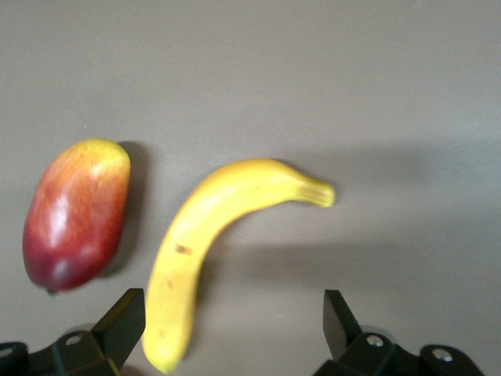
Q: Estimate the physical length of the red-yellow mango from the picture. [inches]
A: About 4.4 inches.
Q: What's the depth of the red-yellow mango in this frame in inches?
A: About 8.1 inches.
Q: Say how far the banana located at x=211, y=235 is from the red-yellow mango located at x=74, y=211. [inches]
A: About 3.7 inches.
